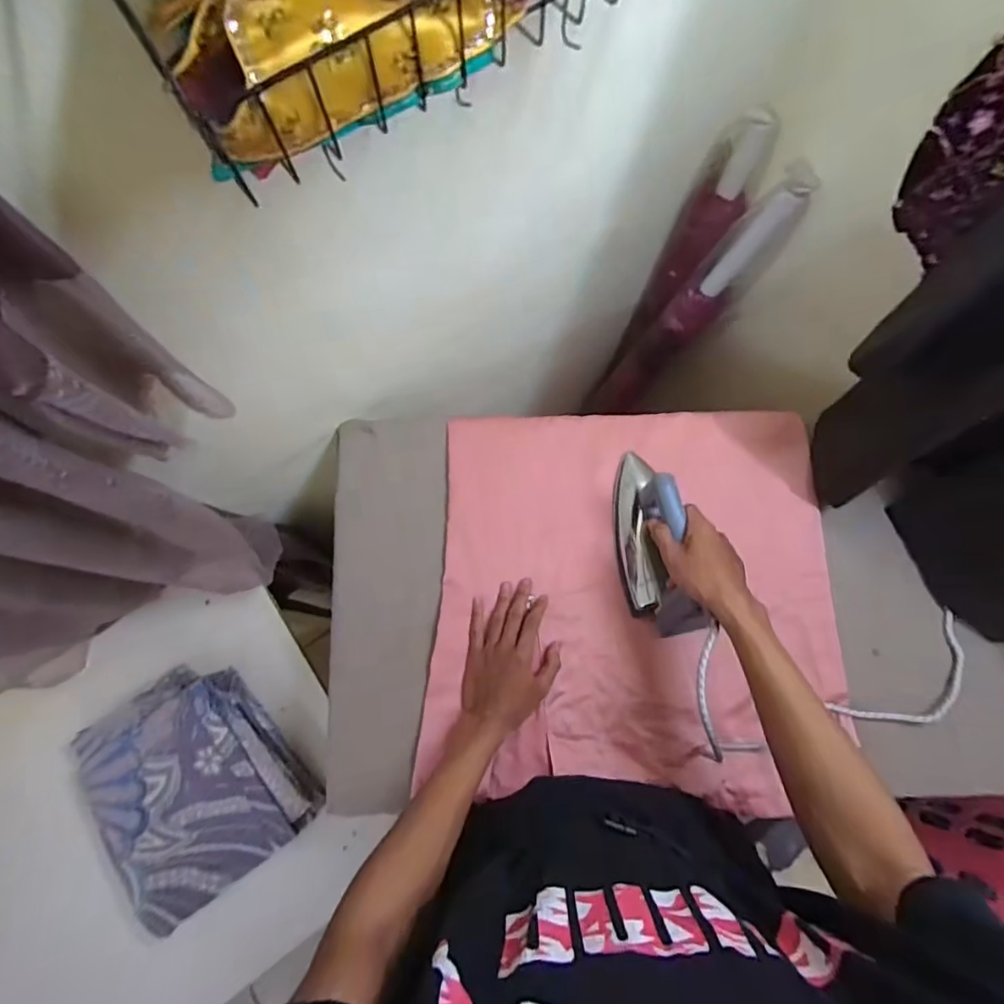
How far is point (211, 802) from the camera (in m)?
0.65
